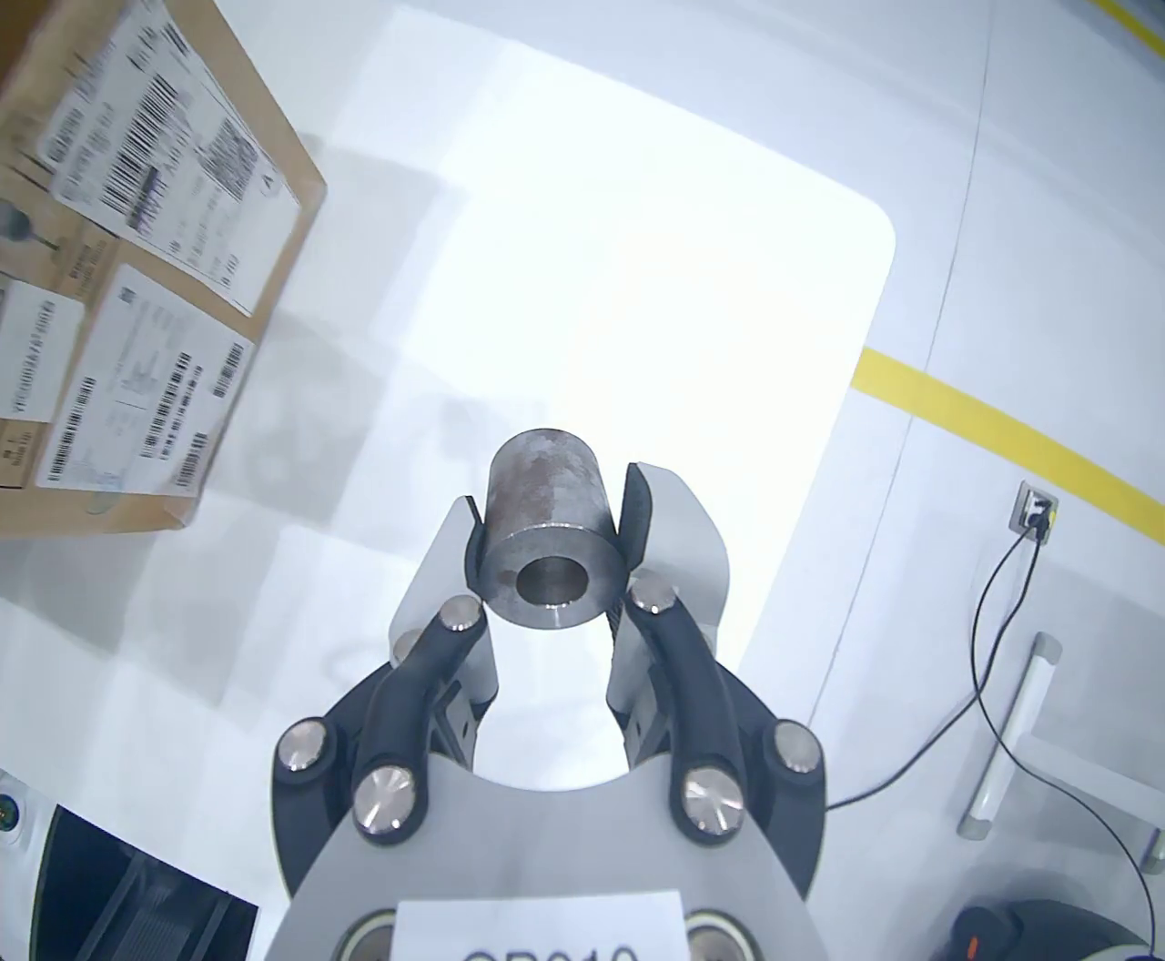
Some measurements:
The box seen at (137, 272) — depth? 6.9 in
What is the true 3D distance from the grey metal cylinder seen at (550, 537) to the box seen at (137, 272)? 8.8 in
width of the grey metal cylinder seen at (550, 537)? 1.3 in
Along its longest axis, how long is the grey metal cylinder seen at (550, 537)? 2.1 in
